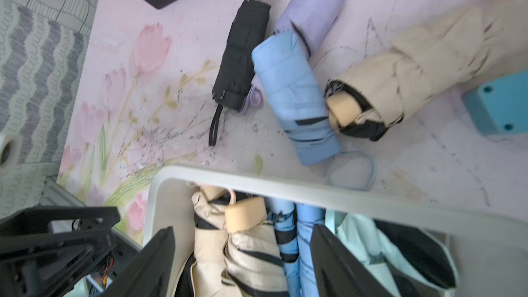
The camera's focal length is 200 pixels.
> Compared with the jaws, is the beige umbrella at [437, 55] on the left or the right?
I'd say right.
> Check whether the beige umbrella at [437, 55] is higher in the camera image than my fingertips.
Yes.
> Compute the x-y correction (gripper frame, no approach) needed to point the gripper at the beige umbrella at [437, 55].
Move 190 mm to the right and 55 mm up.
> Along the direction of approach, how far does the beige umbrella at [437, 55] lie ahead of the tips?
Something like 142 mm.
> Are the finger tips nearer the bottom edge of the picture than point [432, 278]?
No.
